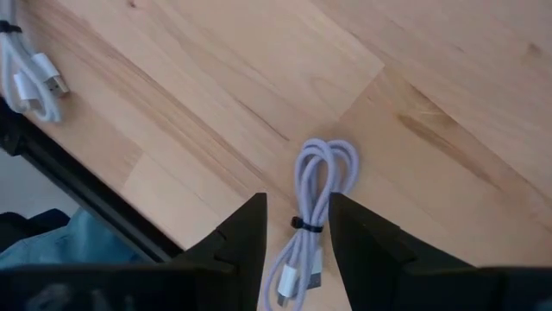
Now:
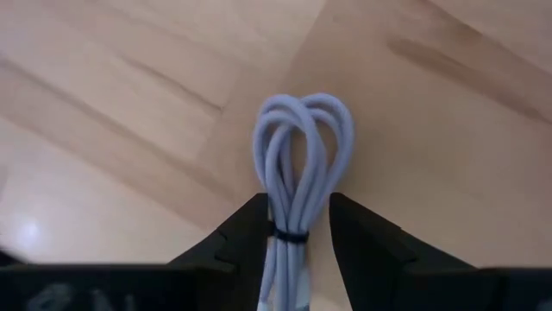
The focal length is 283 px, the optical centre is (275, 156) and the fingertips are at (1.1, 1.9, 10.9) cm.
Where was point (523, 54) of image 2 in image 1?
[483, 141]
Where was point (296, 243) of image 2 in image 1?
[315, 232]
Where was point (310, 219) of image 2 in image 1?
[325, 217]
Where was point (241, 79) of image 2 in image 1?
[304, 124]
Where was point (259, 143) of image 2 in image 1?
[299, 166]
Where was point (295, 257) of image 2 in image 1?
[314, 241]
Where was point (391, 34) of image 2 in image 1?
[403, 113]
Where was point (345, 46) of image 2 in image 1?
[373, 115]
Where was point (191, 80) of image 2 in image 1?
[273, 119]
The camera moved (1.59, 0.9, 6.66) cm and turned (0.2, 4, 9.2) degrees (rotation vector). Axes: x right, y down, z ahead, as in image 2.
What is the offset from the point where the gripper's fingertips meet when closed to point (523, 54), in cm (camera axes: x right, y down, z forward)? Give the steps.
Same point in image 1: (483, 141)
Lens distortion: small
Without the rotation = (483, 141) rotated by (-0.2, -4, -9.2) degrees = (449, 113)
Parallax in x = 449 − 523 = -74 px
Pixels from centre = 449 − 275 = 174 px
Depth = (focal length × move right − pixels from centre × move ahead) / parallax = (283 × 1.59 − 174 × 6.66) / (-74) = (449.97 − 1158.84) / (-74) = -708.87 / (-74) = 9.6 cm
Right of the camera = (x − centre x) × depth / focal length = (523 − 275) × 9.6 / 283 = 8.4 cm
Down from the camera = (y − centre y) × depth / focal length = (54 − 156) × 9.6 / 283 = -3.5 cm
Offset = (right, down, depth) − fingertips = (8.4, -3.5, 9.6) − (1.1, 1.9, 10.9) = (7.3, -5.4, -1.3) cm
Would closing now pinch that exact spot? no
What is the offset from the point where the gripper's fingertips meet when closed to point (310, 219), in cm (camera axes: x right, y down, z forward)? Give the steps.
Same point in image 1: (325, 217)
Lens distortion: small
Without the rotation = (325, 217) rotated by (-0.2, -4, -9.2) degrees = (314, 210)
Parallax in y = 210 − 219 = -9 px, too small to triangulate
Depth ≈ 11.5 cm
Right of the camera = (x − centre x) × depth / focal length = (310 − 275) × 11.5 / 283 = 1.4 cm
Down from the camera = (y − centre y) × depth / focal length = (219 − 156) × 11.5 / 283 = 2.6 cm
Offset = (right, down, depth) − fingertips = (1.4, 2.6, 11.5) − (1.1, 1.9, 10.9) = (0.3, 0.7, 0.6) cm
Would closing now pinch that exact spot? yes
